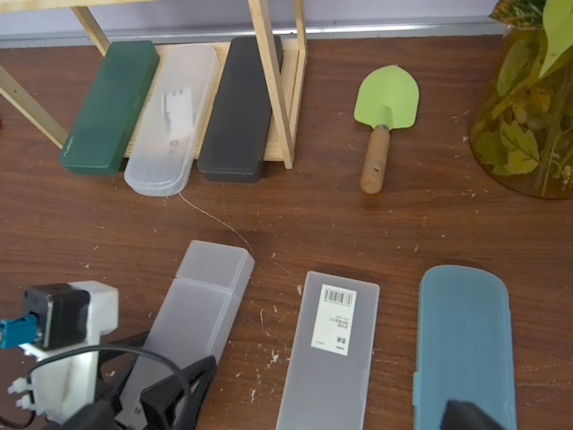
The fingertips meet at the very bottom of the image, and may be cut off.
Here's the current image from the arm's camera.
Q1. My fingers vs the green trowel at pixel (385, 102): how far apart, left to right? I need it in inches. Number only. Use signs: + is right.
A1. 5.9

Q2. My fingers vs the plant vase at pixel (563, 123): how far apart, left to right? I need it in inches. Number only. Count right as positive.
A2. 10.0

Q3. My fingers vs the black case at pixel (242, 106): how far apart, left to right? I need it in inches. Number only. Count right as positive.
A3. -1.1

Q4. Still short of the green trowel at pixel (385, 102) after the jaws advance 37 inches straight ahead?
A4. no

